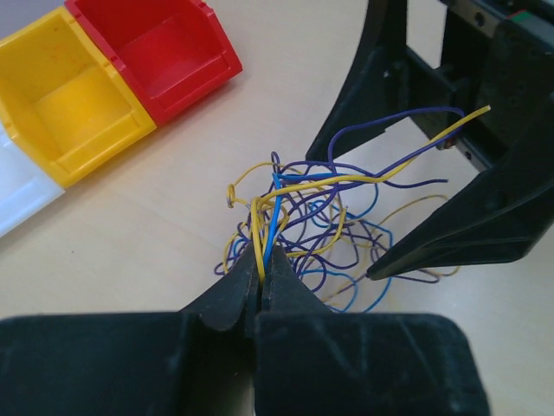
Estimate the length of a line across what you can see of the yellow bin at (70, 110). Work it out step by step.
Physical size ≈ 12.1 cm
Edges: (8, 134), (109, 62)
Size in pixels = √((109 - 8)² + (134 - 62)²) = 124 px
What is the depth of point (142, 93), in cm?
36.0
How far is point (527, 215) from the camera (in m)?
0.155
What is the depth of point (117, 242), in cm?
36.4
